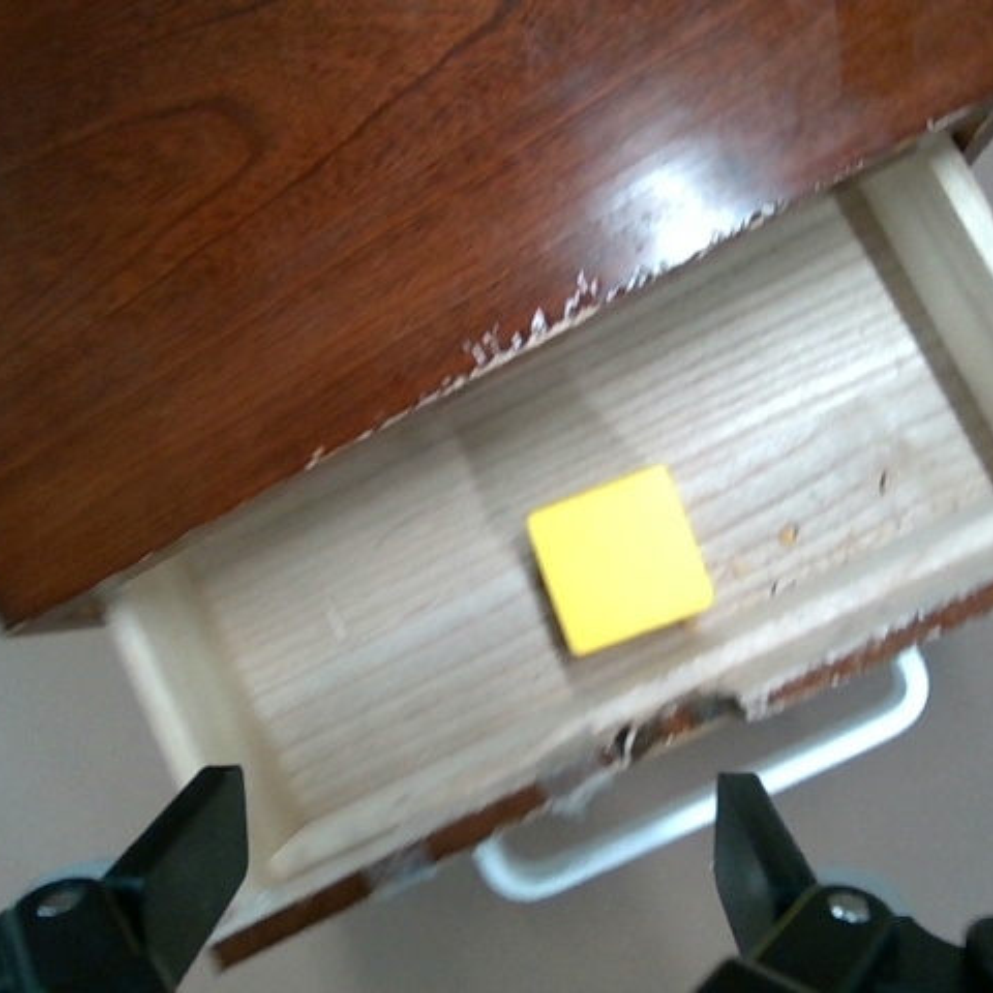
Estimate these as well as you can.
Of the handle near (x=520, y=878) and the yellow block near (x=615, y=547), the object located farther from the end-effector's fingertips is the handle.
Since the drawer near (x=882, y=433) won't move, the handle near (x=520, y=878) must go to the right in the image to meet it.
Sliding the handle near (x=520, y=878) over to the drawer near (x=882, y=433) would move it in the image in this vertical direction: up.
